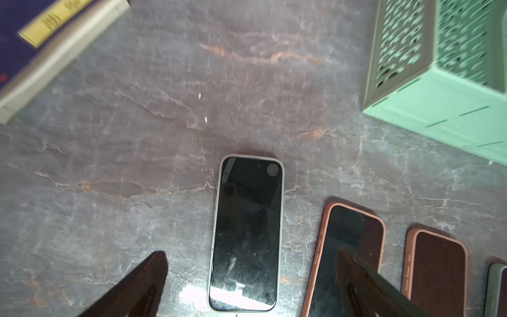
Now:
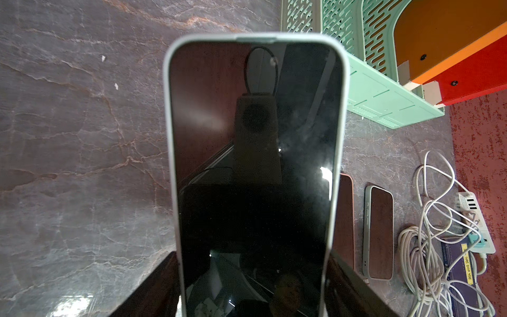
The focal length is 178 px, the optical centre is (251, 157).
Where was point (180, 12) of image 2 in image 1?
[265, 49]
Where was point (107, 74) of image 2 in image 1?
[200, 109]
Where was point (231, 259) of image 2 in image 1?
moved
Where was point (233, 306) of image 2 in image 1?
out of view
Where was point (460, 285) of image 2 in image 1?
out of view
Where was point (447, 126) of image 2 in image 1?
out of view
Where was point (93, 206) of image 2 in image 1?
[175, 221]
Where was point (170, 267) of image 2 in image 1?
on the gripper
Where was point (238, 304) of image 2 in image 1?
moved
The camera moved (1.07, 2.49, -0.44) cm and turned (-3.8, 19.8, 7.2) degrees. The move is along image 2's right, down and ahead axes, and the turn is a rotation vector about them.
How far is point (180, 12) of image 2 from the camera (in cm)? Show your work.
In image 1: (265, 49)
Lens distortion: small, but non-square pixels can throw off triangulation
Depth ≈ 22.8 cm
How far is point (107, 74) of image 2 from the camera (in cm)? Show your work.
In image 1: (200, 109)
Lens distortion: small, but non-square pixels can throw off triangulation
Depth ≈ 18.3 cm
